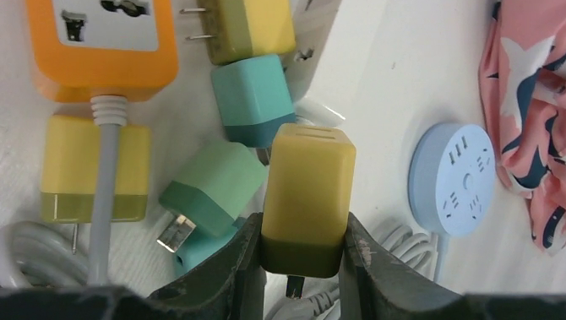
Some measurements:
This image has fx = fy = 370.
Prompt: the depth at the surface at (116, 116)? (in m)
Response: Roughly 0.156 meters.

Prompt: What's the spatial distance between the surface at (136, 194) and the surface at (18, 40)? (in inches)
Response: Somewhere around 3.2 inches.

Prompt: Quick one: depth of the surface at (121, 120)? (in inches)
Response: Estimated at 6.2 inches.

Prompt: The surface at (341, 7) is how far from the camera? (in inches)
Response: Its depth is about 7.9 inches.

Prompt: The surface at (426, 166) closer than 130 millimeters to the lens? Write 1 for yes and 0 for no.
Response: 0

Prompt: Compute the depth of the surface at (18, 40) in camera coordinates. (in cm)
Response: Approximately 16.3 centimeters.

